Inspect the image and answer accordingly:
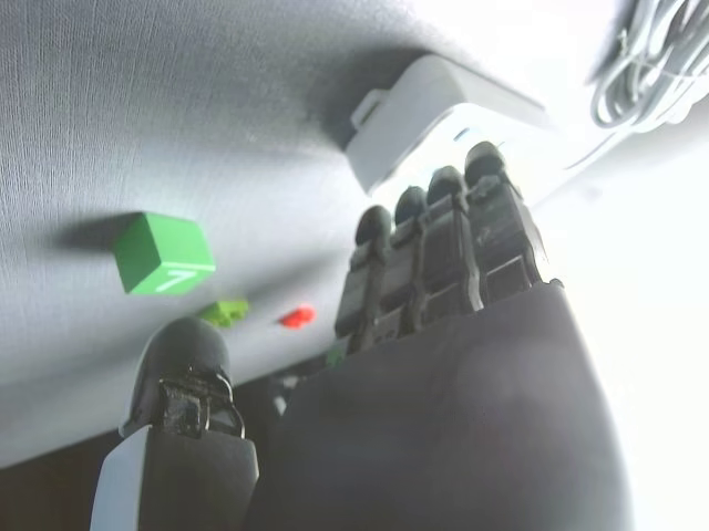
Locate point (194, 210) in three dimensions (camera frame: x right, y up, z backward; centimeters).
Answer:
(-9.1, 3.3, -18.1)

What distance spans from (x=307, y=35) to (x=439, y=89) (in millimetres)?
58

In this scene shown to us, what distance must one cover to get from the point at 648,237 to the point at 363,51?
0.52 metres

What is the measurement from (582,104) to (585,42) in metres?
0.07

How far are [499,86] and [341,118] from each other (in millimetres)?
95

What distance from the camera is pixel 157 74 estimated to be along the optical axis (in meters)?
0.12

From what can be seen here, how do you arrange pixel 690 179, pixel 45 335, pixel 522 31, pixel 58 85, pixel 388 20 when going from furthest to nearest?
1. pixel 690 179
2. pixel 45 335
3. pixel 522 31
4. pixel 388 20
5. pixel 58 85

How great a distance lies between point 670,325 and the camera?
51.1 cm

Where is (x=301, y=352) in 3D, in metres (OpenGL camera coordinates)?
(-0.137, -0.143, -0.667)

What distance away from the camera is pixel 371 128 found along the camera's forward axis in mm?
175

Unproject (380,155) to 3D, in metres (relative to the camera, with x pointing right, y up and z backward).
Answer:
(0.002, 0.058, -0.173)

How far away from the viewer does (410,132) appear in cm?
16.0

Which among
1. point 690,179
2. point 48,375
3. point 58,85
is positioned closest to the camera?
point 58,85

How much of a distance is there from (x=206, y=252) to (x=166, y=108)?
0.07m

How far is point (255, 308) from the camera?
1.122 ft

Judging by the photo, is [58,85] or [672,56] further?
[672,56]

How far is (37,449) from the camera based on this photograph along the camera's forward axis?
432 millimetres

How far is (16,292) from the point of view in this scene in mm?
174

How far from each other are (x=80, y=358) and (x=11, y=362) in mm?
44

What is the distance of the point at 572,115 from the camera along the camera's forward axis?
279mm

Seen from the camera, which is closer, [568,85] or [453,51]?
[453,51]

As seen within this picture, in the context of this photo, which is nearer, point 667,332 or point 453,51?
point 453,51

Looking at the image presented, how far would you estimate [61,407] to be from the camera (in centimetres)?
34.8
